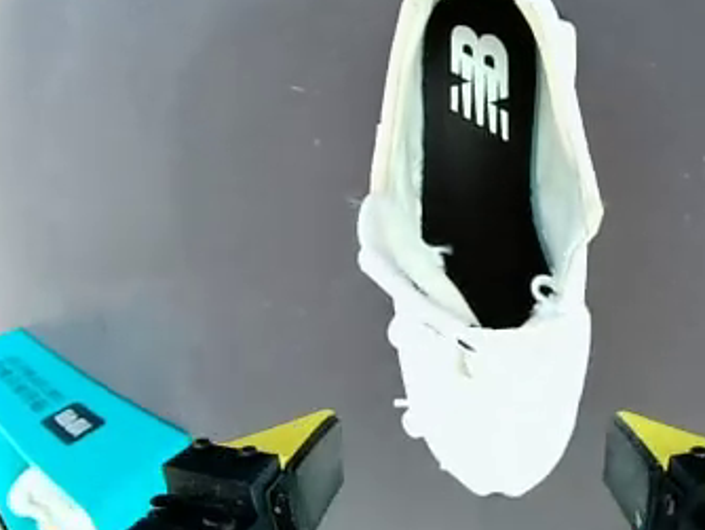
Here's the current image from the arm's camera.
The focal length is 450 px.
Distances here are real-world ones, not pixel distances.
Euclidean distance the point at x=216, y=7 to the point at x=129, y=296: 25.5 centimeters.
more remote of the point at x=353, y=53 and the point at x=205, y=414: The point at x=205, y=414.
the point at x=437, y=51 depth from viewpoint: 20.3 centimeters.
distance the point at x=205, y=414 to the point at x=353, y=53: 30.9 centimeters.
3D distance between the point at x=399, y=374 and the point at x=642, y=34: 26.5 centimeters.
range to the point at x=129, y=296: 38.0 centimeters.
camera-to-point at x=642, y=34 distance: 19.5 centimeters.
